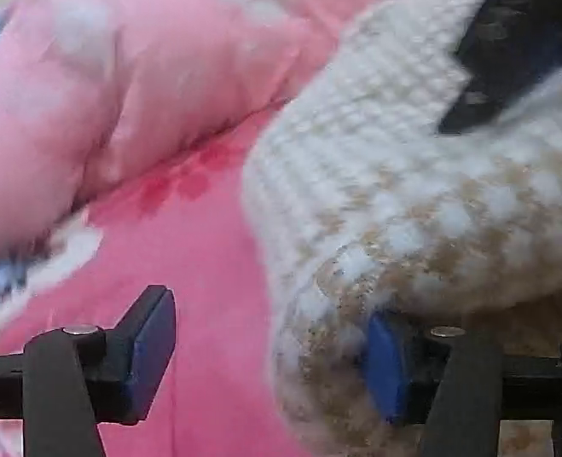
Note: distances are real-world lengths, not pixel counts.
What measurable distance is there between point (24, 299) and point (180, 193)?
0.17 meters

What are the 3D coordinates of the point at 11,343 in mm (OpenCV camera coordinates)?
(-192, 86, 428)

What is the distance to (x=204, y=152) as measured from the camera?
62.8 cm

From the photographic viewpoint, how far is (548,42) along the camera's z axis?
17.5 cm

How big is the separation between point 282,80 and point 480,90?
46.0cm

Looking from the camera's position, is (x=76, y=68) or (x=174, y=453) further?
(x=76, y=68)

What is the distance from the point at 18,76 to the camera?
600 millimetres

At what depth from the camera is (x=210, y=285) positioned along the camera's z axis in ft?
1.22

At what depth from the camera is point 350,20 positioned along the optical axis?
2.110ft

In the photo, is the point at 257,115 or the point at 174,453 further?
the point at 257,115

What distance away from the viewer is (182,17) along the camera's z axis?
605 millimetres

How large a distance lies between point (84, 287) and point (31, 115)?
0.22 meters

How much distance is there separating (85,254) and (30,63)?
221mm

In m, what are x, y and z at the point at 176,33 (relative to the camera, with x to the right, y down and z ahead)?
(-0.102, -0.190, 0.602)

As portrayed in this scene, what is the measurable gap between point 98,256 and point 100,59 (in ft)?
0.70

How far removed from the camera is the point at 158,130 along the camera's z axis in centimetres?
62.3

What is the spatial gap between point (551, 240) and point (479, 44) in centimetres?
7.2

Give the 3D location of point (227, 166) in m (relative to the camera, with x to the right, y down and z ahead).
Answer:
(-0.050, -0.057, 0.591)

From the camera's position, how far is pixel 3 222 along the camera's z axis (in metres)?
0.58

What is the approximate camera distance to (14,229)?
586 millimetres
